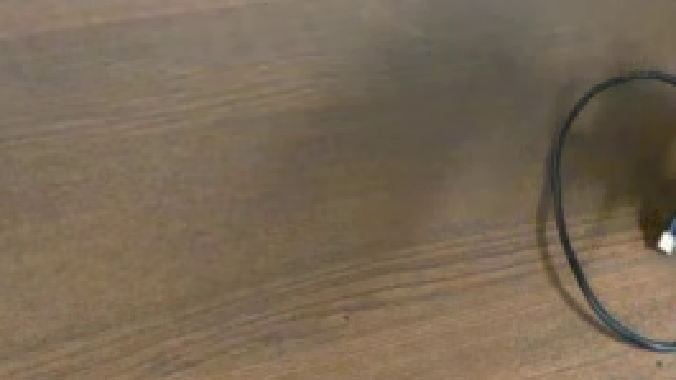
In camera coordinates, the spot at [29, 80] has a depth of 0.573m.
Weighing the spot at [358, 200] against the spot at [264, 365] for camera distance, the nearer is the spot at [264, 365].
By my estimate, the spot at [376, 276] is 0.529m from the camera.
The spot at [462, 368] is at a depth of 0.502m.
